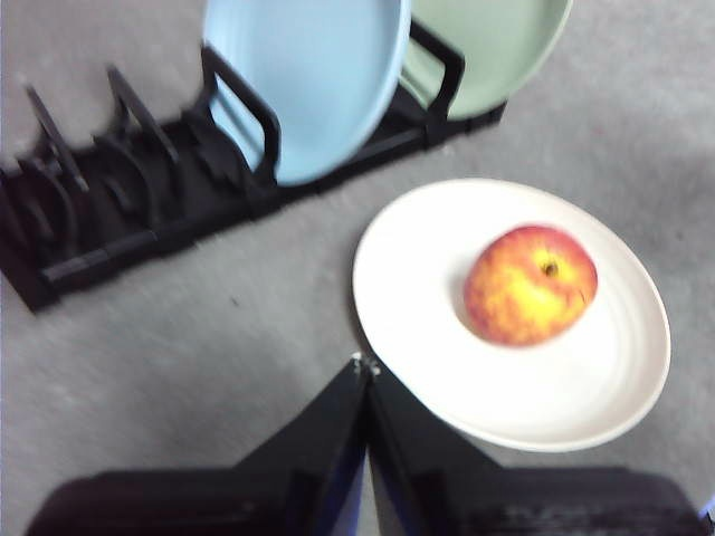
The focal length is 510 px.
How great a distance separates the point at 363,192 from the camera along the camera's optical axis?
411 millimetres

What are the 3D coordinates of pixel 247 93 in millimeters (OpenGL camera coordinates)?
(-81, 120, -348)

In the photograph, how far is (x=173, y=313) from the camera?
0.323 m

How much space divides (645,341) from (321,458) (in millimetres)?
304

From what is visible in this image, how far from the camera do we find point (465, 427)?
28.1 cm

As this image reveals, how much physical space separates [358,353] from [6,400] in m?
0.198

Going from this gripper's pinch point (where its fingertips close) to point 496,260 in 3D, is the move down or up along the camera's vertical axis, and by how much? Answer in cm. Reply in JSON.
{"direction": "up", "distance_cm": 3.2}

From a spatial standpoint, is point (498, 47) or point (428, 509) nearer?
point (428, 509)

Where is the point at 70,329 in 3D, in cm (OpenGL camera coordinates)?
(-17.9, -3.7, -30.9)

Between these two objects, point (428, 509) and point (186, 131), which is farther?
point (186, 131)

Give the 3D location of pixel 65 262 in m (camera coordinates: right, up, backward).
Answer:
(-0.182, 0.004, -0.310)

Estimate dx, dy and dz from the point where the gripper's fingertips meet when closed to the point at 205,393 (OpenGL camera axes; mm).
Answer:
(-93, -45, -161)

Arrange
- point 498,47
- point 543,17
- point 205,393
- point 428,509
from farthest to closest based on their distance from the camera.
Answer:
1. point 498,47
2. point 543,17
3. point 205,393
4. point 428,509

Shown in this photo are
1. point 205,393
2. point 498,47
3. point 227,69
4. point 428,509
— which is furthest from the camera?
point 498,47

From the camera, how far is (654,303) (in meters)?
0.334

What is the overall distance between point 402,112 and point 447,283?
0.169 m

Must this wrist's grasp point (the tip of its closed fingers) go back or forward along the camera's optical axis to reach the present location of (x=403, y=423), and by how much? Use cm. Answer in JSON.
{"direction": "back", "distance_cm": 4.0}

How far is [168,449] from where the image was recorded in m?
0.272

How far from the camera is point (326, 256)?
0.366 meters

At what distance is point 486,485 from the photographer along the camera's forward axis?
0.180 feet

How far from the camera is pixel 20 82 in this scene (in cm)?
45.1

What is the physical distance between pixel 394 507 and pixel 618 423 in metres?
0.244

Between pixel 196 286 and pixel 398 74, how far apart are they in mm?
187

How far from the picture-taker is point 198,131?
401mm

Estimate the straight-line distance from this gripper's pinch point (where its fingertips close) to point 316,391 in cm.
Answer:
17.7

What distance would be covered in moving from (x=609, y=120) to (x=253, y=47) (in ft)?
1.152
